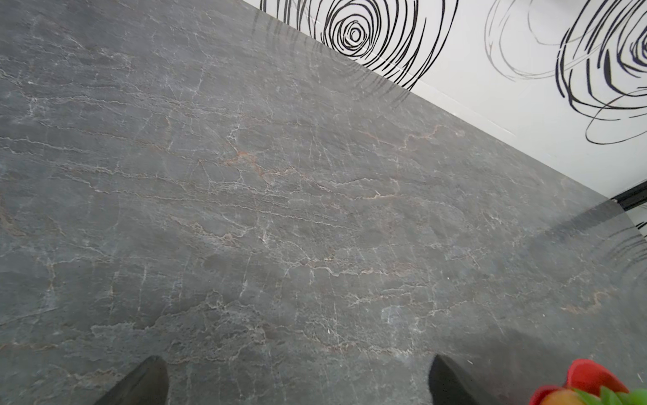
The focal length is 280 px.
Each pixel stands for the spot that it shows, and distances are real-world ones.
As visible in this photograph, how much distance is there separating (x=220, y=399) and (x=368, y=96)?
15.67 inches

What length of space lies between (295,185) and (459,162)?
30.1 centimetres

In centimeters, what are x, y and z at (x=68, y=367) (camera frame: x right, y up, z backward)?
(-12.7, -7.7, -12.8)

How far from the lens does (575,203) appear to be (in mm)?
592

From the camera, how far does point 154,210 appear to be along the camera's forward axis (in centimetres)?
19.0

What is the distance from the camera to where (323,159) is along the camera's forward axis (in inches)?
12.08

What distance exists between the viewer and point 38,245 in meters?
0.147

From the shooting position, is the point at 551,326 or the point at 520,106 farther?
the point at 520,106

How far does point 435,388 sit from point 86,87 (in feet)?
0.975

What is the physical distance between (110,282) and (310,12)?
0.479 meters

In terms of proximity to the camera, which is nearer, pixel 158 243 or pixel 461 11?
pixel 158 243

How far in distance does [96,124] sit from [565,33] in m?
0.676

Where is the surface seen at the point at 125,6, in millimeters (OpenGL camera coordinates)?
(-214, 198, -290)

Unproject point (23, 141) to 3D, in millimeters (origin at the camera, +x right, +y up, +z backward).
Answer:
(-200, 38, -172)

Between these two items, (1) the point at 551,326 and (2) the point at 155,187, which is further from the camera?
(1) the point at 551,326

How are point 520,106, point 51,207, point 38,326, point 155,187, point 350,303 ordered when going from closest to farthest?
point 38,326 → point 51,207 → point 155,187 → point 350,303 → point 520,106

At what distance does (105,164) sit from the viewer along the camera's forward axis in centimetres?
19.0

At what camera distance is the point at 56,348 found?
12.9 centimetres

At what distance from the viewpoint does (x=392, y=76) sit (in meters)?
0.551

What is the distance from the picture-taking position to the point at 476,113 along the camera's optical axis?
59.9 centimetres

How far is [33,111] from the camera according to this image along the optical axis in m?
0.185

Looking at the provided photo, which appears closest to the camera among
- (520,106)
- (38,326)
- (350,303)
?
(38,326)

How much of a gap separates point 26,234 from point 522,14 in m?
0.661
